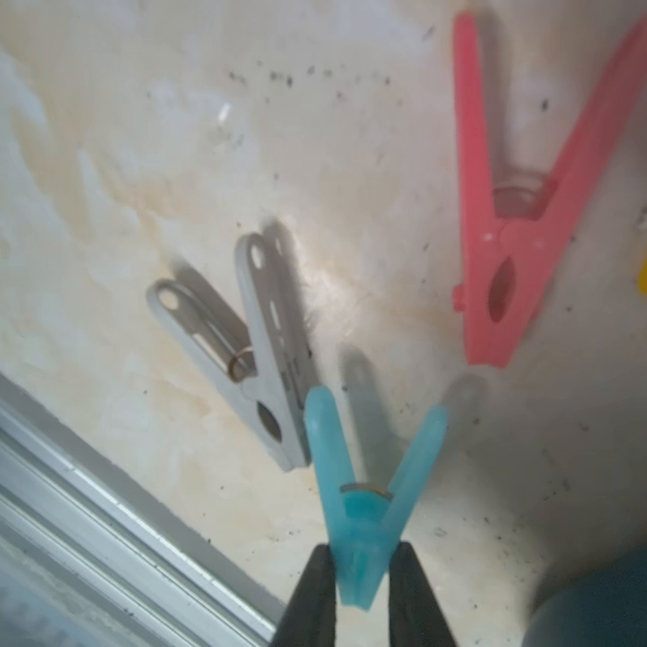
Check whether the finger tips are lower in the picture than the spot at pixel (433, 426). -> Yes.
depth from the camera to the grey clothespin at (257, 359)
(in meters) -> Its depth is about 0.087 meters.
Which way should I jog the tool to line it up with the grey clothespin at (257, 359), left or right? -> The grey clothespin at (257, 359)? left.
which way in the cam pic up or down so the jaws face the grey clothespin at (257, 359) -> Up, in the camera frame.
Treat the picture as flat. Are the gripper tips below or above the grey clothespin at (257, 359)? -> The gripper tips appear below the grey clothespin at (257, 359) in the picture.
